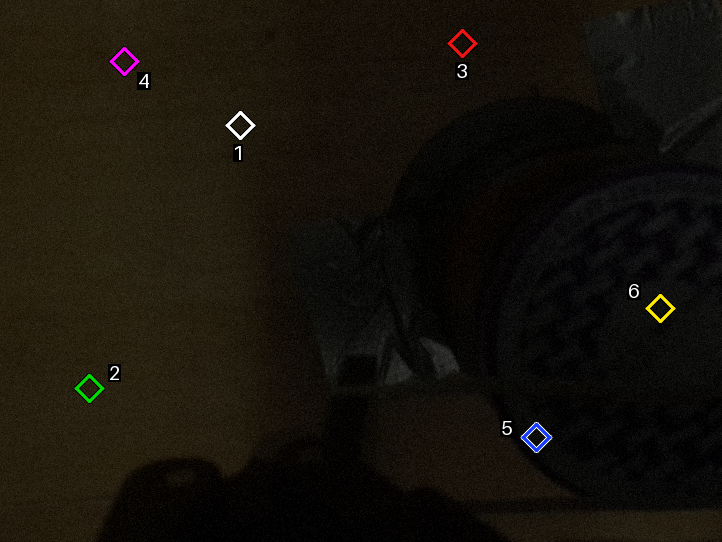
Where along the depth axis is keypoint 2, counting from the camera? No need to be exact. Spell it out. Twenty-seven centimetres
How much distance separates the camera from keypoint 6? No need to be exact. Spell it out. Twelve centimetres
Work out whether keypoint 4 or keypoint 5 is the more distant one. Keypoint 4
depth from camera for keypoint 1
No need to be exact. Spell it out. Twenty-five centimetres
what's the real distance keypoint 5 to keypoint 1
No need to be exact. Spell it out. Sixteen centimetres
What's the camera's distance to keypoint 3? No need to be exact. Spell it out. Twenty-five centimetres
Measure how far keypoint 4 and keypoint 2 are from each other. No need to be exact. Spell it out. Eleven centimetres
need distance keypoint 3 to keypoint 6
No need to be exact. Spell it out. Fifteen centimetres
